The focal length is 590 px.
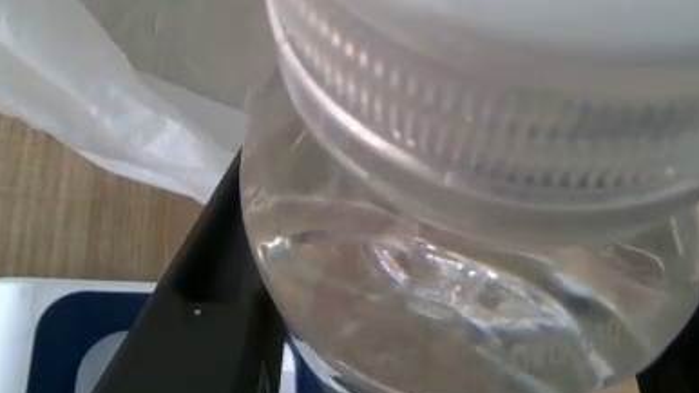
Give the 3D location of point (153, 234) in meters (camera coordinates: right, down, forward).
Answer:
(-0.082, 0.016, 0.255)

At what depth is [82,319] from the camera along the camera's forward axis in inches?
7.19

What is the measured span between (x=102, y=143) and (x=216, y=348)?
6.66 inches

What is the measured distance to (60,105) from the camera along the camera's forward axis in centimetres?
21.3

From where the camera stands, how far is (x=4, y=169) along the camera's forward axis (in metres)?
0.23

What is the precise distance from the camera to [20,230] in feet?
0.74

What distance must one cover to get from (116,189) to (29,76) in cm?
6.3

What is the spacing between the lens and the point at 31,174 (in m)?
0.23

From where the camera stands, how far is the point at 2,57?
19.4 cm

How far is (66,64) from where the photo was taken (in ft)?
0.66

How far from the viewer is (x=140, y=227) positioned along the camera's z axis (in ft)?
0.83

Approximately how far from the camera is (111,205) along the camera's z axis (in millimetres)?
248

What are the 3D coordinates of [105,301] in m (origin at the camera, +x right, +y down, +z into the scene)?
(-0.074, 0.032, 0.187)

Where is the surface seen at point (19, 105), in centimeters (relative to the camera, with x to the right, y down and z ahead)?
(-11.7, -3.3, 21.4)
